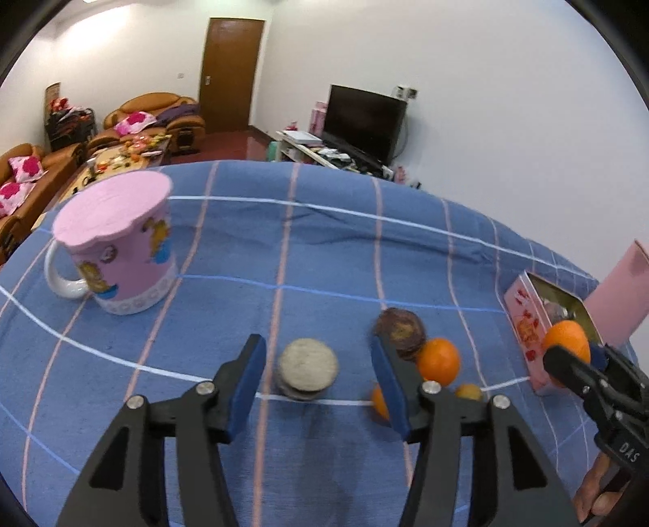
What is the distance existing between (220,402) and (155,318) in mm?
128

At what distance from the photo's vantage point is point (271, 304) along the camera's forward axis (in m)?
0.189

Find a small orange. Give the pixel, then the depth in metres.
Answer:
(438,360), 0.150 metres

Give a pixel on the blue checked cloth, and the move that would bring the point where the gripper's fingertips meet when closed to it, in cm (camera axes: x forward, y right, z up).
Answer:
(324, 251), offset (10.5, 0.7, 5.9)

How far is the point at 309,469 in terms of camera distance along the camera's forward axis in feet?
0.355

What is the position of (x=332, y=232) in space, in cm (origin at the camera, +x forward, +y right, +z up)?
(24.0, 1.5, 4.3)

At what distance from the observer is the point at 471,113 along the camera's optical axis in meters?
0.920

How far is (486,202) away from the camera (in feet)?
3.371

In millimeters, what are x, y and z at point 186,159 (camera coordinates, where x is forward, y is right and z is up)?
(2404, -1545, 1395)

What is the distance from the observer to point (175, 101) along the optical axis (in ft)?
7.716

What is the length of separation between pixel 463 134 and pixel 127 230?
1481mm

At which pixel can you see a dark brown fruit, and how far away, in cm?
(400, 329), 17.0 cm

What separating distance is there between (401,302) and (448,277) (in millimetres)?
78

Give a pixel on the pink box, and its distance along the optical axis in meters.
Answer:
(527, 324), 0.206 meters

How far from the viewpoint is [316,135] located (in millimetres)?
1934

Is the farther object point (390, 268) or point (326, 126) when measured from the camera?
point (326, 126)

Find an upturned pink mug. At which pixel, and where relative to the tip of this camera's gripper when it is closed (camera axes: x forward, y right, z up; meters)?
[118,247], offset (-0.014, -0.123, 0.053)

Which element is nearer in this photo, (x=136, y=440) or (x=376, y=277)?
(x=136, y=440)

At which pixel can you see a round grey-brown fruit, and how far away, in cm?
(308, 369), 12.9 cm

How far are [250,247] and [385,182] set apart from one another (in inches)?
6.63

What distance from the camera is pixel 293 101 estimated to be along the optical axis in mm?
2358

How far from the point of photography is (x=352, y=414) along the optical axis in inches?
5.47

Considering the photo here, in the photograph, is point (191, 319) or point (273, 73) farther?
point (273, 73)
